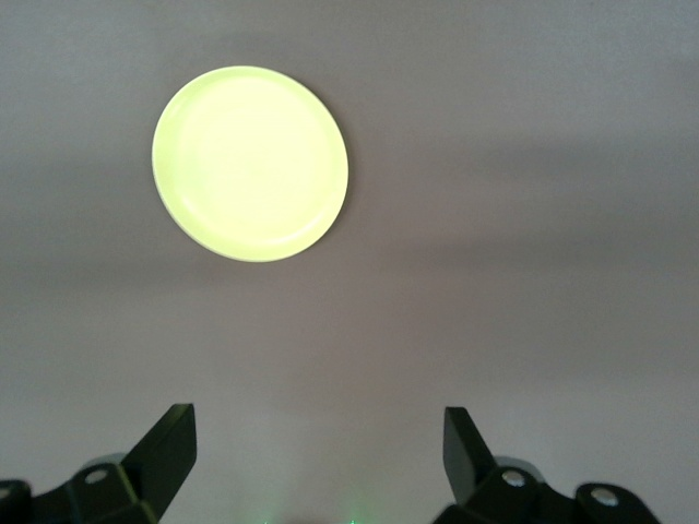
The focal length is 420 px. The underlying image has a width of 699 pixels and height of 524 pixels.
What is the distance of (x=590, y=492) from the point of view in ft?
0.321

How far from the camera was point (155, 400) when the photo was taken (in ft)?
1.731

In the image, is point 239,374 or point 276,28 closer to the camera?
point 276,28

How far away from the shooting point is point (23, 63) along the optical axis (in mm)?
377

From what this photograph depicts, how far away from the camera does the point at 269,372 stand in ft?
1.683

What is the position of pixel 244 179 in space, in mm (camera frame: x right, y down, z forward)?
(-107, -83, 417)

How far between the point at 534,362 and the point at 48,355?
1.917ft

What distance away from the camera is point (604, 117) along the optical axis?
401 millimetres

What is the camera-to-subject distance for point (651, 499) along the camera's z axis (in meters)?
0.605

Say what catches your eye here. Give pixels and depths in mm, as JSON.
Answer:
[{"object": "yellow plate", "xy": [249, 164], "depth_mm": 411}]

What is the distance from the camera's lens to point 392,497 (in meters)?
0.600

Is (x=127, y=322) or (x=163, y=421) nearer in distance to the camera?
(x=163, y=421)

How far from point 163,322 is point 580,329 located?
19.10 inches

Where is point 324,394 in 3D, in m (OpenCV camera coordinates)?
(-0.034, 0.163, 0.527)

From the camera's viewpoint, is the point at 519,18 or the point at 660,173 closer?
the point at 519,18

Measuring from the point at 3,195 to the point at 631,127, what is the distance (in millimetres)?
627

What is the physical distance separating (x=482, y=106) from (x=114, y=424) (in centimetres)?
57.7

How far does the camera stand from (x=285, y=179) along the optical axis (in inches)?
16.43
